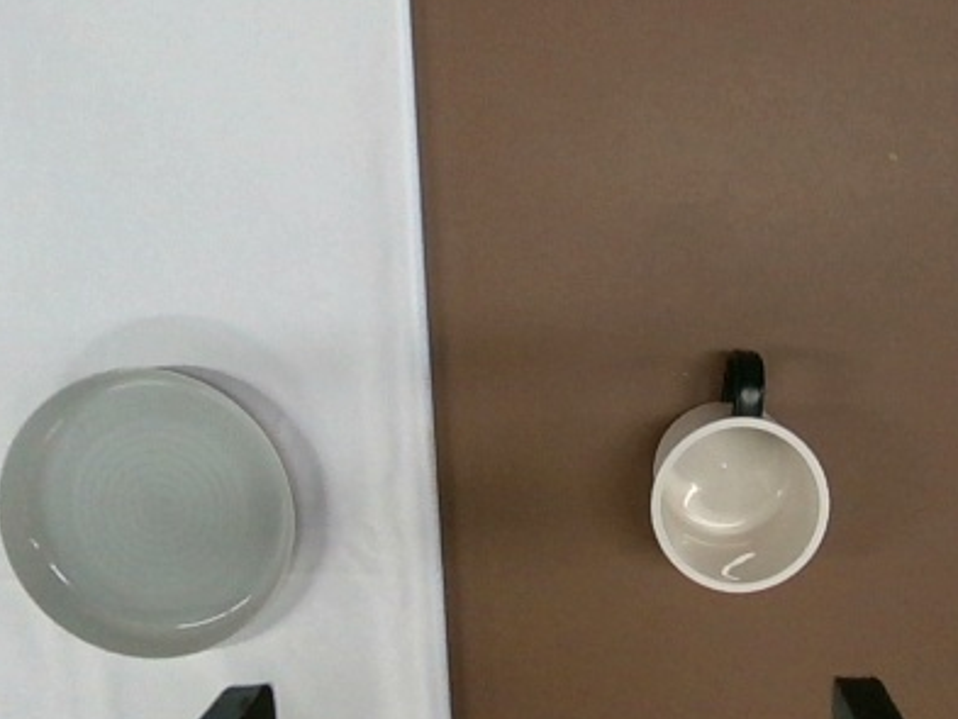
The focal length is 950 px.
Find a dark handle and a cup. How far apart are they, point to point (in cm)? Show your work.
Dark handle: pixel (744, 364), depth ≈ 54.8 cm
Cup: pixel (739, 495), depth ≈ 58.4 cm
Offset across the image ≈ 8.2 cm
Depth offset = 58.4 − 54.8 = 3.6 cm
Straight-line distance = √(offset across the image² + depth offset²) = √(8.2² + 3.6²) = 9.0 cm
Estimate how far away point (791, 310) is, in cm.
57.5
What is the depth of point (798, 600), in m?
0.594
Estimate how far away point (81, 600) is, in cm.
59.2
